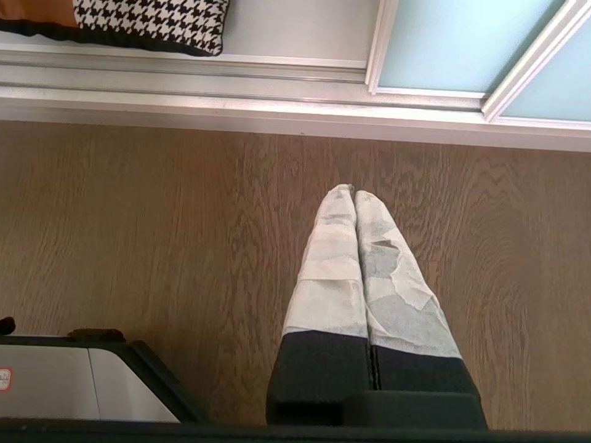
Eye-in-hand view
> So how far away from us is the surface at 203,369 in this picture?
Measured from the camera, the surface at 203,369 is 649mm away.
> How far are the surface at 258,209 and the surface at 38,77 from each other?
The direct distance between the surface at 258,209 and the surface at 38,77 works out to 441mm.
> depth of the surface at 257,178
Measured from the camera, the surface at 257,178 is 714mm away.
